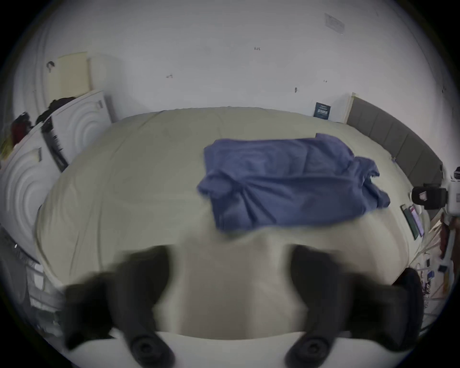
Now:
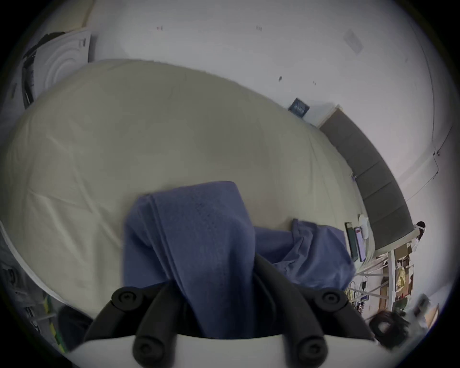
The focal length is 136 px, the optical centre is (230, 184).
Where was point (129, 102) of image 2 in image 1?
[198, 153]
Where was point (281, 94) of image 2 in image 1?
[302, 104]
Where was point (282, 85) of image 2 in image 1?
[300, 96]
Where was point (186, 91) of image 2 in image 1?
[239, 132]
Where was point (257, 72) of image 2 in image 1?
[276, 92]
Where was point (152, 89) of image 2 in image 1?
[210, 137]
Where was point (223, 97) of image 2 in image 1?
[269, 128]
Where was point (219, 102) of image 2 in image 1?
[270, 134]
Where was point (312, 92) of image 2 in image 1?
[327, 91]
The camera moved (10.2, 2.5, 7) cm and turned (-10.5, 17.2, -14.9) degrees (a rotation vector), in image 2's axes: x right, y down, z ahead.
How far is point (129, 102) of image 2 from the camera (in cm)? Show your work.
In image 1: (198, 153)
Lens distortion: too large to triangulate
Depth ≈ 24.5 cm
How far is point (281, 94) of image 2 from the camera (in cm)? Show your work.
In image 1: (302, 104)
Lens distortion: too large to triangulate
Depth ≈ 90.6 cm
